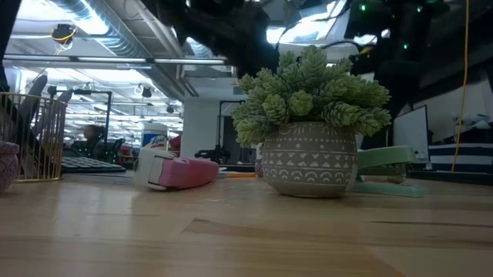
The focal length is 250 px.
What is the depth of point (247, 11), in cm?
37.4
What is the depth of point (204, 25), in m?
0.45
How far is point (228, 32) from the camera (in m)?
0.44
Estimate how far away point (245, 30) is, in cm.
36.8
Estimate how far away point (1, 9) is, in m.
0.39
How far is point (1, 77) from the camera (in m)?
0.40
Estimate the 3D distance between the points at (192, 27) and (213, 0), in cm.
6.3
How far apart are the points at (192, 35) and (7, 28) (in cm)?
29.3
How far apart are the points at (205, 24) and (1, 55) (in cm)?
33.3
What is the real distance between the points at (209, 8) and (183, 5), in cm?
5.2
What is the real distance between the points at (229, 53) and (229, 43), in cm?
1.7
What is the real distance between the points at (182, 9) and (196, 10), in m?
0.03
